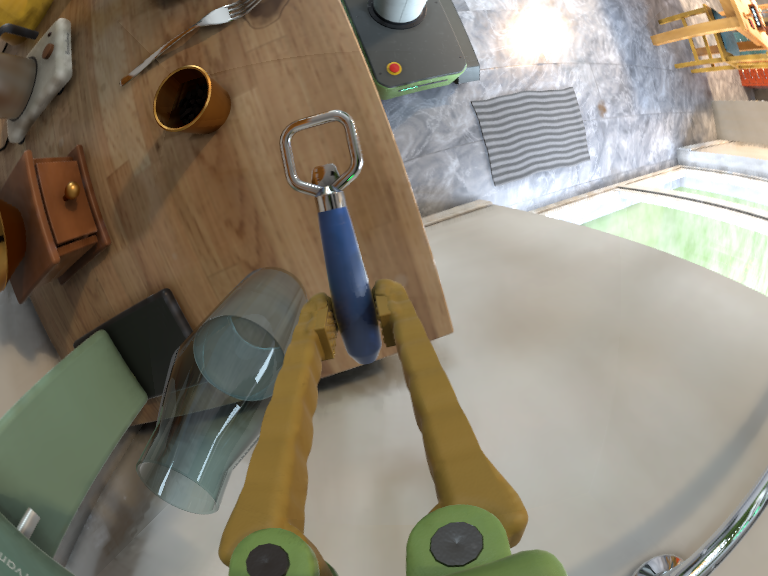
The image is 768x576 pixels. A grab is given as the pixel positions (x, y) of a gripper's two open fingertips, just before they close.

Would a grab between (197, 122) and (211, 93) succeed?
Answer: No

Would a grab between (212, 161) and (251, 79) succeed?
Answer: No

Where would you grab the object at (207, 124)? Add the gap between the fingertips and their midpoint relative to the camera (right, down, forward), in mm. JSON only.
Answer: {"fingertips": [[186, 145], [225, 71]], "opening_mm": 81, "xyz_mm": [-171, -171, 217]}

